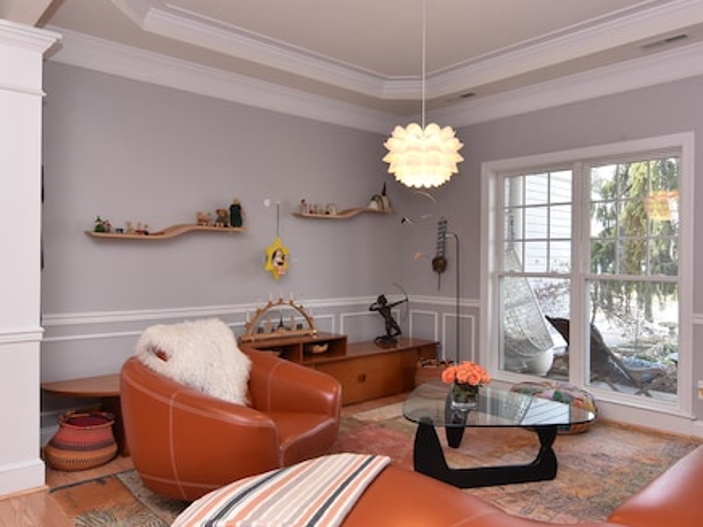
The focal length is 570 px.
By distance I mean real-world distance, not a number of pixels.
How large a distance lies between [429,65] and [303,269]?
201 cm

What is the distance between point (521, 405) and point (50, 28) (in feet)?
12.1

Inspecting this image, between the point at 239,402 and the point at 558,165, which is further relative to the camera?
the point at 558,165

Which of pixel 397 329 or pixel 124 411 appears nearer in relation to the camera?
pixel 124 411

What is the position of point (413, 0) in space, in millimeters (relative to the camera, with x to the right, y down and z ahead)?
(378, -1579, 3397)

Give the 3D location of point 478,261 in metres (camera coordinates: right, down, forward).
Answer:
(1.15, -0.01, 5.08)

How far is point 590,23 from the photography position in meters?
3.64

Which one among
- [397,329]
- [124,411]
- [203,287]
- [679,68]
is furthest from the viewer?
[397,329]

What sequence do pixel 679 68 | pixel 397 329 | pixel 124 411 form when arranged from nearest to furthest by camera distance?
pixel 124 411
pixel 679 68
pixel 397 329

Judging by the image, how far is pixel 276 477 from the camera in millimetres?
1933

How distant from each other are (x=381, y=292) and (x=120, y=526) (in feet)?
11.0

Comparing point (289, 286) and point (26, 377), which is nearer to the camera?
point (26, 377)

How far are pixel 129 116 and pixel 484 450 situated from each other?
3299 mm

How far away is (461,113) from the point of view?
5.18 m

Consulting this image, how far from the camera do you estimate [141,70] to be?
4.16m

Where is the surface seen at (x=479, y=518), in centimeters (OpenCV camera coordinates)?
(39, 76, 168)

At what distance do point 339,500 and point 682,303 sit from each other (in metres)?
3.11

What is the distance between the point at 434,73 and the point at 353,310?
2.25 m

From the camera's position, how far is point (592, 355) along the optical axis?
172 inches

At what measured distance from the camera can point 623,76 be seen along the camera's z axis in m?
4.02

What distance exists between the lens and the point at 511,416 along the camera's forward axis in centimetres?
287

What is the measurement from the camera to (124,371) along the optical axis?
9.59 feet

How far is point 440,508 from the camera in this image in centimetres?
173
